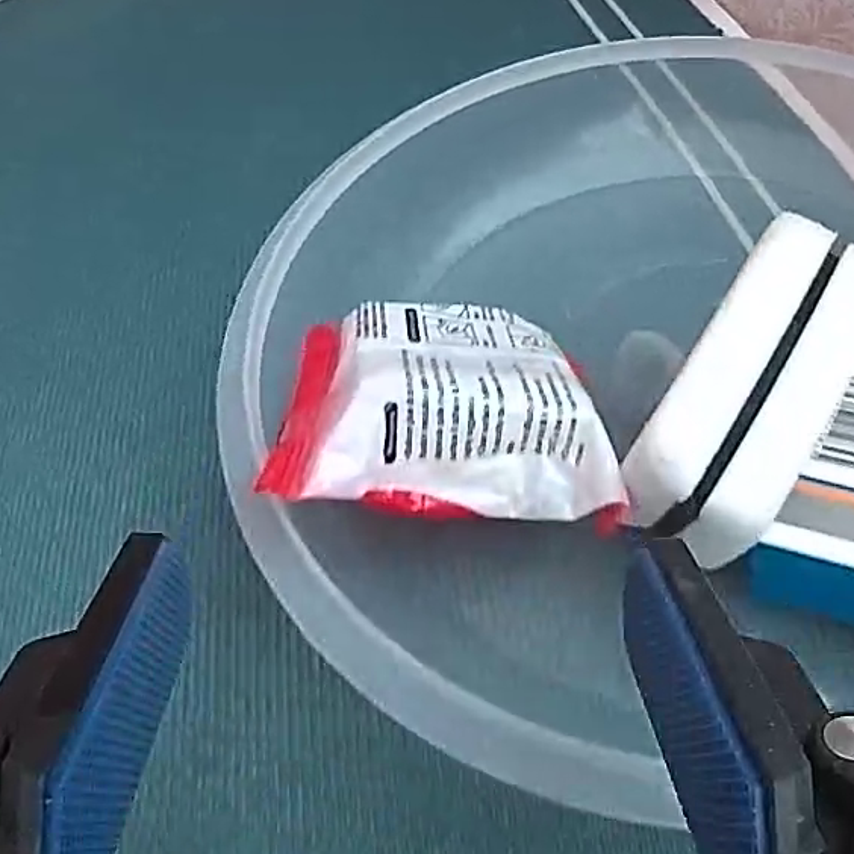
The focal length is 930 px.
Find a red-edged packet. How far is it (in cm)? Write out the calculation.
Pixel: (453, 427)
Edges: (287, 401), (602, 421)
Apparent size = √((602 − 287)² + (421 − 401)²) = 316 px
True size ≈ 6.0 cm
Distance from the camera = focal length × true size / apparent size = 930 × 6.0 / 316 = 17.7 cm
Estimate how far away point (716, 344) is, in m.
0.157
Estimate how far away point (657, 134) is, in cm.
27.4
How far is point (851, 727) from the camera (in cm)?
7.3
